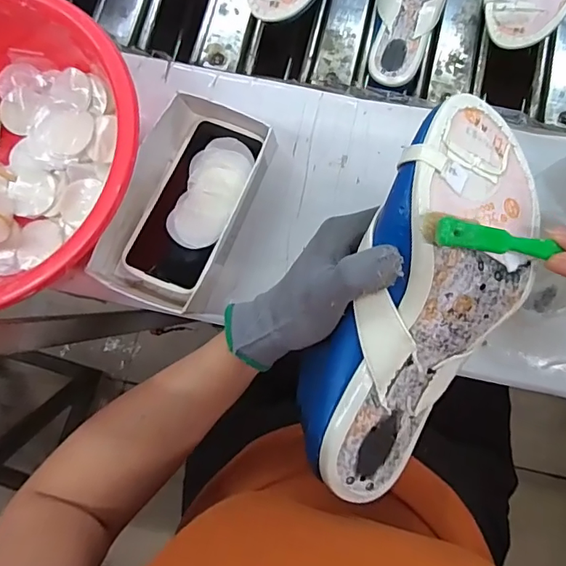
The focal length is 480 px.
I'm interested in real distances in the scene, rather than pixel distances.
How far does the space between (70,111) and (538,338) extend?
511 millimetres

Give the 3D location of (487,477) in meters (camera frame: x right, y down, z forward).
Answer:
(0.225, 0.204, 0.537)

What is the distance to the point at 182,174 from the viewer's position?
1.523 feet

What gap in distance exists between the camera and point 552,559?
48.72 inches

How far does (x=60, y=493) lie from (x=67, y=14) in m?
0.363

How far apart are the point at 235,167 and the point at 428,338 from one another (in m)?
0.265

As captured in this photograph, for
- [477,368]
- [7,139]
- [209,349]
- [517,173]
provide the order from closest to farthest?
[517,173] → [209,349] → [477,368] → [7,139]

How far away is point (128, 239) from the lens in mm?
478

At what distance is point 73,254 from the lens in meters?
0.394

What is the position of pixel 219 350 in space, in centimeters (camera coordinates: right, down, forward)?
(-4.0, 4.1, 34.1)

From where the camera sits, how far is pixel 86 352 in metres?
1.370

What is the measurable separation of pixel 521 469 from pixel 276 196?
1.170 metres

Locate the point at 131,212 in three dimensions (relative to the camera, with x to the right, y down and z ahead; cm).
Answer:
(-14.2, -7.2, 46.8)

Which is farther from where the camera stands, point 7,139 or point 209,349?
point 7,139

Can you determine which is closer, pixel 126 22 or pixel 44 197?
pixel 44 197

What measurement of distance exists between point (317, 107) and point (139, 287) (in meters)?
0.251

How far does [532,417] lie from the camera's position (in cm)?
123.9

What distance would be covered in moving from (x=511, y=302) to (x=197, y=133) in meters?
0.345

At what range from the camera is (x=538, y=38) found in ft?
1.377

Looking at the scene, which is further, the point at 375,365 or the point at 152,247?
the point at 152,247

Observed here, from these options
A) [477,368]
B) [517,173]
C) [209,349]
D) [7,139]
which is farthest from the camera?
[7,139]

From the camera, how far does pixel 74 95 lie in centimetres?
48.6

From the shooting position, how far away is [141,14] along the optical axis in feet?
1.790
